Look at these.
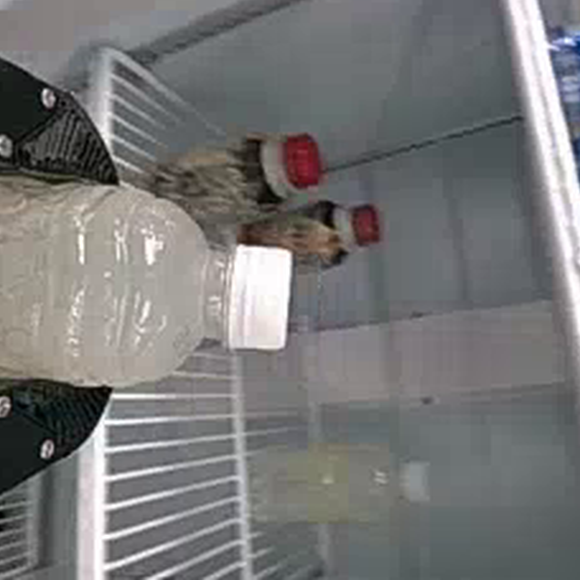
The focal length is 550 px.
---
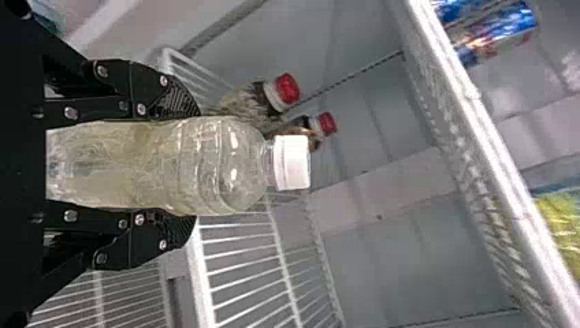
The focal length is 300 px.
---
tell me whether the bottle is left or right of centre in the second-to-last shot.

Left.

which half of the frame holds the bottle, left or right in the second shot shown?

Left.

